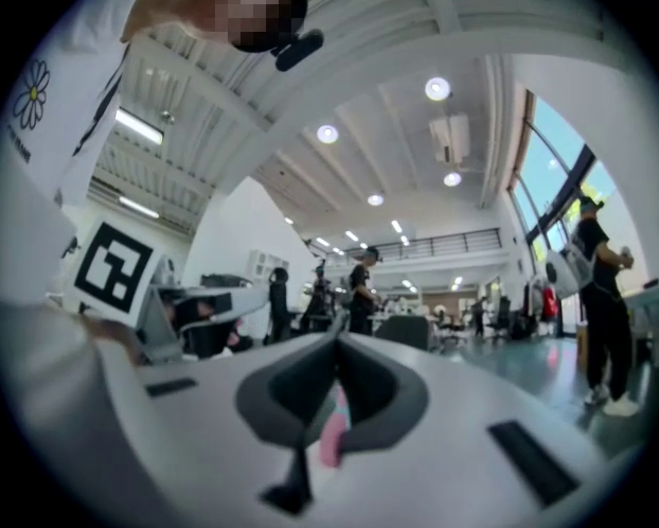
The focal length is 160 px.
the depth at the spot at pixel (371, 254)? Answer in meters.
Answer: Roughly 2.18 meters from the viewpoint.
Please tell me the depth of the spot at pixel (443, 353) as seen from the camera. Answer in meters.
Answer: Around 2.55 meters.
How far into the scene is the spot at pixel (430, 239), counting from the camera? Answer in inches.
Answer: About 208 inches.
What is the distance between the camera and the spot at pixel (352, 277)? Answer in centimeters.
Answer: It's roughly 203 centimeters from the lens.
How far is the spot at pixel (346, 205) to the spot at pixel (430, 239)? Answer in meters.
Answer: Somewhere around 4.53 meters.
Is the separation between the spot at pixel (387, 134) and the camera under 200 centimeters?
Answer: no
